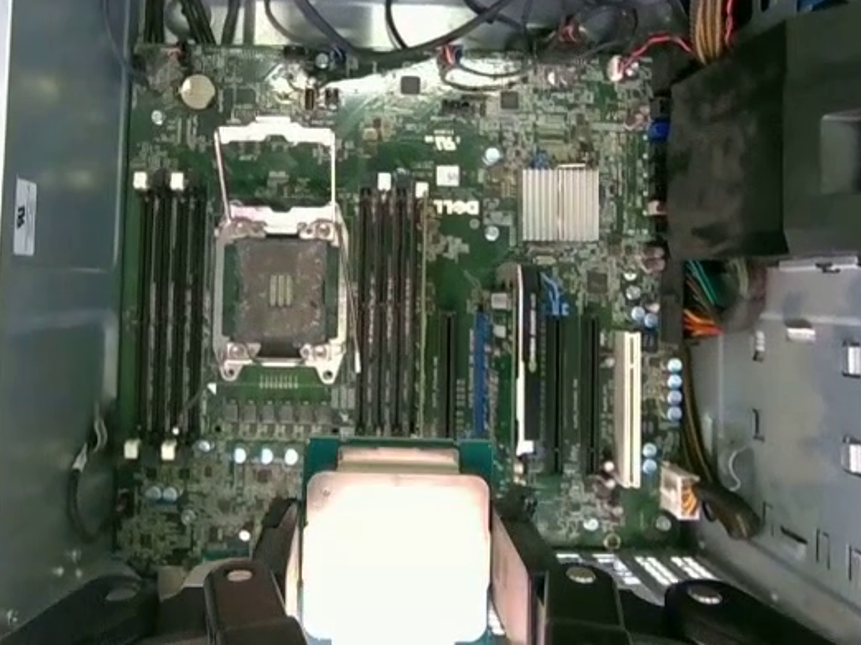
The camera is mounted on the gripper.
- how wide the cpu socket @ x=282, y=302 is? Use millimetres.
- about 74 mm
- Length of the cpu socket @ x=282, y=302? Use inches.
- about 5.5 in
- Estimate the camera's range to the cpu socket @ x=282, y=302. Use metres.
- about 0.372 m
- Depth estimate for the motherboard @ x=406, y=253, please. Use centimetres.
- about 37.3 cm
